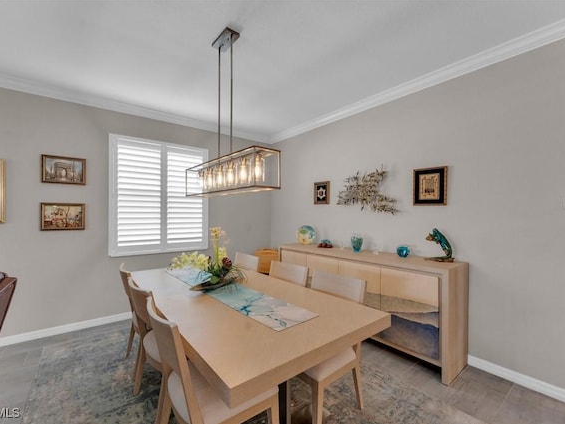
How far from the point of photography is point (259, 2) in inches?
67.0

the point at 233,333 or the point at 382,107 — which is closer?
the point at 233,333

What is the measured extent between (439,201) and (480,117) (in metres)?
0.81

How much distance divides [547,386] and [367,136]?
273 cm

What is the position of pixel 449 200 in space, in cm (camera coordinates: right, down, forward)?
(161, -11, 258)

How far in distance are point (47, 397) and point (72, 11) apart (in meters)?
2.80

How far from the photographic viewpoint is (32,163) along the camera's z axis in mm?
2677

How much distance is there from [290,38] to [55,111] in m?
2.75

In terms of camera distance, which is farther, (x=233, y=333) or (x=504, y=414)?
(x=504, y=414)

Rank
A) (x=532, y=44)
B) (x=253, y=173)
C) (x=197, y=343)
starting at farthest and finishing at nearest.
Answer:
(x=532, y=44)
(x=253, y=173)
(x=197, y=343)

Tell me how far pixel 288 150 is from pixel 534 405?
3.88 m

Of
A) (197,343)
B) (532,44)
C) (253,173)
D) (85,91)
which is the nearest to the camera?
(197,343)

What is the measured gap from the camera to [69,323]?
287 cm

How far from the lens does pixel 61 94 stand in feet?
9.24

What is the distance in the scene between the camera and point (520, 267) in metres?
2.19

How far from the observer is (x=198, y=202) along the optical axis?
12.8 feet

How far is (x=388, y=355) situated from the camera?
2605 mm

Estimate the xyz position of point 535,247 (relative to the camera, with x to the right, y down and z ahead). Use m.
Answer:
(1.99, 0.28, 2.13)

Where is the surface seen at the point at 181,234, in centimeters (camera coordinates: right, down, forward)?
(-149, 33, 371)

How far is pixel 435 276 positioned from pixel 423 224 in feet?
2.25

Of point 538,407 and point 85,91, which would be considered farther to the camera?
point 85,91

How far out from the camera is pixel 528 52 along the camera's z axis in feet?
7.09

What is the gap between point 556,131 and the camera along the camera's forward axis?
6.75ft
